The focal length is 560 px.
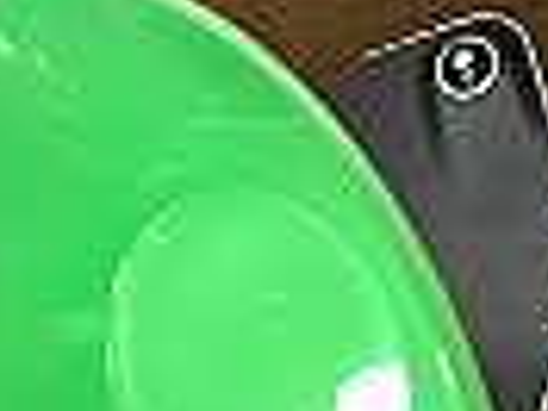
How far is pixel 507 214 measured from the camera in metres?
0.427

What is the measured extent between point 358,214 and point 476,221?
13.16 inches

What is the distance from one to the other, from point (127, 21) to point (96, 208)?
6.4 cm

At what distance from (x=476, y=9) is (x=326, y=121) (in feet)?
2.266

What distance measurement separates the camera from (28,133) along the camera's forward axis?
0.599 feet

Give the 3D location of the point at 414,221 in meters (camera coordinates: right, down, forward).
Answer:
(0.124, 0.014, 0.488)

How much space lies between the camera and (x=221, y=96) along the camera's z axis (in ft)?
0.508

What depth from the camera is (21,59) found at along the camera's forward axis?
170 millimetres

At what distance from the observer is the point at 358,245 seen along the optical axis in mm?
158

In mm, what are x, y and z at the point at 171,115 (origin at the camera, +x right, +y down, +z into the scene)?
(-29, -26, 170)

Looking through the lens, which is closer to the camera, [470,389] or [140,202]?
[470,389]

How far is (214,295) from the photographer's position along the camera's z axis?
177 mm

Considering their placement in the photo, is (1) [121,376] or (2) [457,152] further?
(2) [457,152]

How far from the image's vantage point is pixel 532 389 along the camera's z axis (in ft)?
1.257

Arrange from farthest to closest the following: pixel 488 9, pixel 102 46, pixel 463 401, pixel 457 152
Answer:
1. pixel 488 9
2. pixel 457 152
3. pixel 102 46
4. pixel 463 401

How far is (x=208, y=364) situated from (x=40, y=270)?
0.061 meters

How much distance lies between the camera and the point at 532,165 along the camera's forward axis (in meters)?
0.426
